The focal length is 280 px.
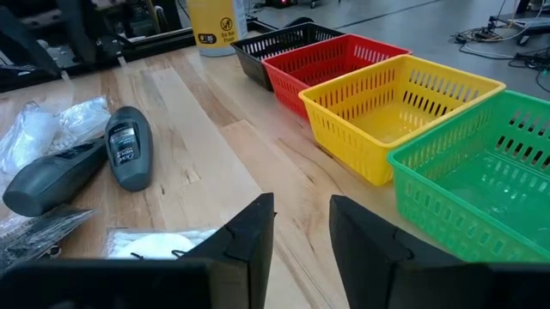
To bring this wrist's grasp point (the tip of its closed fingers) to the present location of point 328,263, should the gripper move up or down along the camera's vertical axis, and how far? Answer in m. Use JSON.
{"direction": "down", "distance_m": 0.057}

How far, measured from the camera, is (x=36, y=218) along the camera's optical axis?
0.234 meters

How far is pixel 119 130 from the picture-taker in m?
0.292

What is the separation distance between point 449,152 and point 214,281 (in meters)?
0.253

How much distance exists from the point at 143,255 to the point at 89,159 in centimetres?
16.3

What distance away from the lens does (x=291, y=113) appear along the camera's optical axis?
359mm

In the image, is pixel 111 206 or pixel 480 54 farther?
pixel 480 54

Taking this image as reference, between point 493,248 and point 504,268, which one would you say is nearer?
point 504,268

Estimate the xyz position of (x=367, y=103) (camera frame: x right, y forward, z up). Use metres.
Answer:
(0.106, 0.321, 0.060)

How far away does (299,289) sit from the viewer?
0.602 feet

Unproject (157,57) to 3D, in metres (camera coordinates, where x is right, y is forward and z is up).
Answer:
(-0.250, 0.594, 0.209)

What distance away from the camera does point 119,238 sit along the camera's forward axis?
0.668 feet

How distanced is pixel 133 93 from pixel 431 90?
1.431 ft

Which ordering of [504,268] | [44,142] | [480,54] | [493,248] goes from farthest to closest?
[480,54] > [44,142] > [493,248] > [504,268]

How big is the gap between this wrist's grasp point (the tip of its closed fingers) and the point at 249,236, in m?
0.043

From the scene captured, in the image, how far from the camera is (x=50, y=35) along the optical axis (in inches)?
11.98

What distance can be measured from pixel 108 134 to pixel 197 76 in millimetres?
230

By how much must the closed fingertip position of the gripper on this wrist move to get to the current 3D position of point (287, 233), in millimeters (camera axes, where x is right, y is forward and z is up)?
(-1, 109, -42)

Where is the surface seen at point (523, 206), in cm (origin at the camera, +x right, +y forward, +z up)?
(19.2, 21.5, -3.9)

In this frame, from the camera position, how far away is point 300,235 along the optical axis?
0.215m

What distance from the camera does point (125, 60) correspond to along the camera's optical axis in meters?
0.586

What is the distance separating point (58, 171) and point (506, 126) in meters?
0.408

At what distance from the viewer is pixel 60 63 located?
1.763ft

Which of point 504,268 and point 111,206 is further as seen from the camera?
point 111,206

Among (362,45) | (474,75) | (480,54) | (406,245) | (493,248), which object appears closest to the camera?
(406,245)

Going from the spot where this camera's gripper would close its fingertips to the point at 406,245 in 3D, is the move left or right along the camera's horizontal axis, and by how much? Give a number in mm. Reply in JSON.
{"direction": "right", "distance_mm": 20}

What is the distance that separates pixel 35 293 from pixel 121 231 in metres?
0.195
